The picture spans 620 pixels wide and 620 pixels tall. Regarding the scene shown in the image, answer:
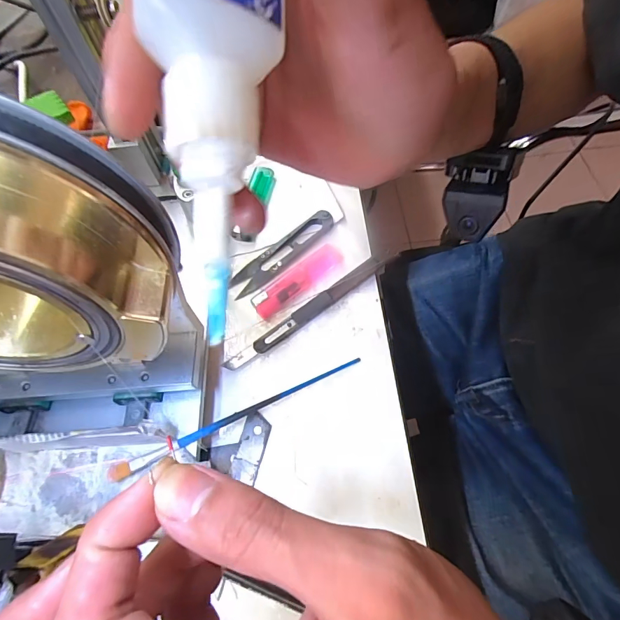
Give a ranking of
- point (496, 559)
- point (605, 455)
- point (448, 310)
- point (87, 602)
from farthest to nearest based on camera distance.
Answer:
point (448, 310)
point (496, 559)
point (605, 455)
point (87, 602)

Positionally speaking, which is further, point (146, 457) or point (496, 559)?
point (496, 559)

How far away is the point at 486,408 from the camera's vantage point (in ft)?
1.15

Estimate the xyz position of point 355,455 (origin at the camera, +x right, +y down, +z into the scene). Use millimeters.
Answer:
(28, 90, 243)

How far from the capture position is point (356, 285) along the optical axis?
29.9 centimetres

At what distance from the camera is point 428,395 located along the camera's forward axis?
0.45 m

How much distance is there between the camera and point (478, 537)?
323 mm

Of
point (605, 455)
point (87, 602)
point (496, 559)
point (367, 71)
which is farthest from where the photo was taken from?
point (496, 559)

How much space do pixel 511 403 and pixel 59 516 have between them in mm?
336

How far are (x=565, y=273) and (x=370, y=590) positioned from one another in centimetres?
34.3

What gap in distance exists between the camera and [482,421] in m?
0.36

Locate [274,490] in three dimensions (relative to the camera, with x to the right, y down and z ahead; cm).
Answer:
(-2.1, 10.9, 23.6)

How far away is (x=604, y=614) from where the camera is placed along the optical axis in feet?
0.94

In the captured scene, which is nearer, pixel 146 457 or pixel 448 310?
pixel 146 457

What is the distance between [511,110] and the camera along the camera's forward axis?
21.4 cm

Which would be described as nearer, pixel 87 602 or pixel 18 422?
pixel 87 602

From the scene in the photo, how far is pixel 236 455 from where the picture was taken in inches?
9.70

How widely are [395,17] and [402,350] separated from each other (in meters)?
0.38

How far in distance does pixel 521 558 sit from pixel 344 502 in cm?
18.9

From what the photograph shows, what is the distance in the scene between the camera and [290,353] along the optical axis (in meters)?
0.28

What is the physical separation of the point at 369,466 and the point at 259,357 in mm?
101

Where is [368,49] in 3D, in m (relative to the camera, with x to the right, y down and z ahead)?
(0.017, -0.075, 0.113)

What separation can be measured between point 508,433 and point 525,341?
8.1 centimetres
